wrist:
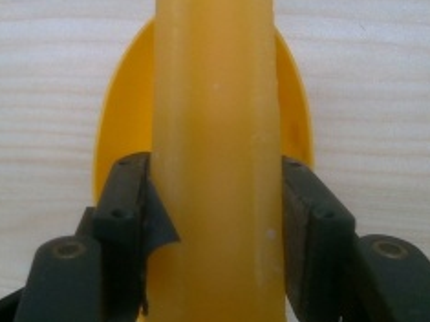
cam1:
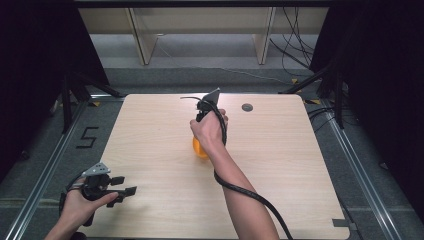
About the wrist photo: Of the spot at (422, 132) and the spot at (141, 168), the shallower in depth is the spot at (141, 168).
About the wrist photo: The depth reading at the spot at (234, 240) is 84 mm.
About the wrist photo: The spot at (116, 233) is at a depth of 73 mm.
